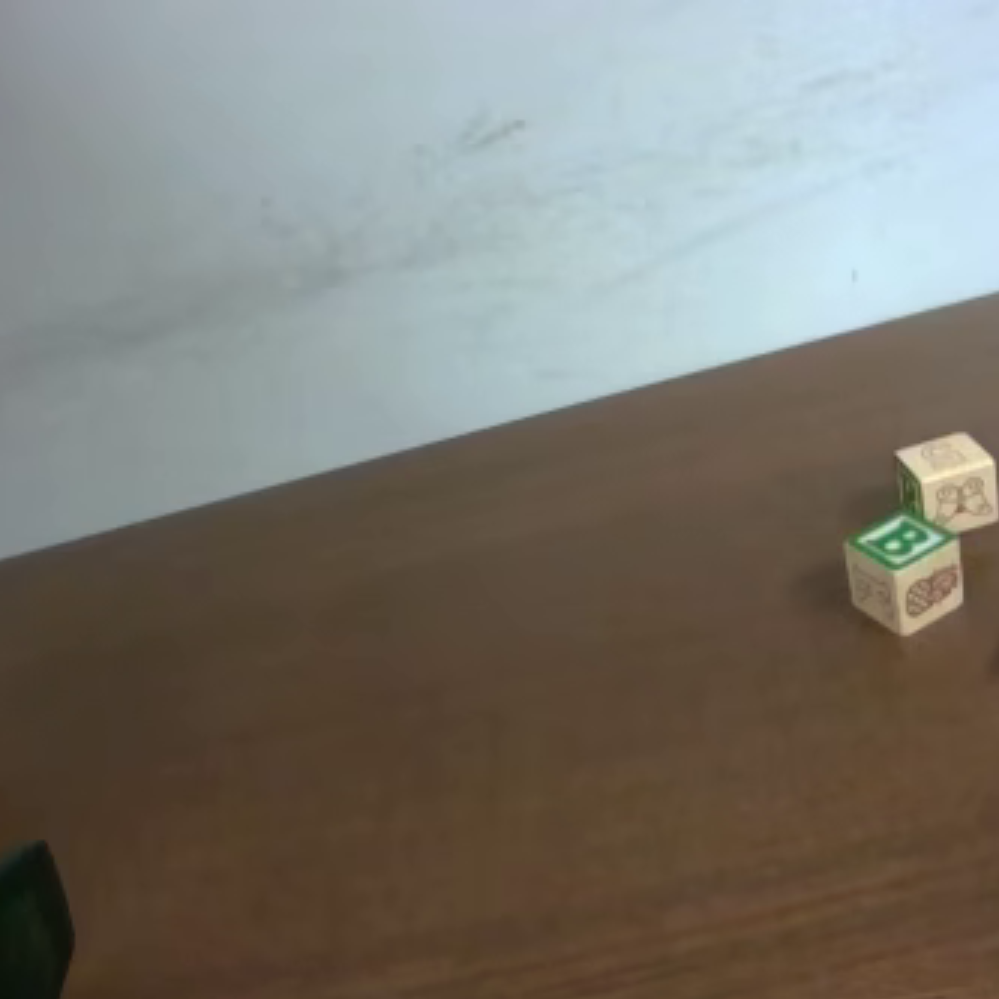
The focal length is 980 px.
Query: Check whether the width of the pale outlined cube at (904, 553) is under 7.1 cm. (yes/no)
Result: yes
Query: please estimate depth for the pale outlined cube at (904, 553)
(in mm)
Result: I'd estimate 356 mm.
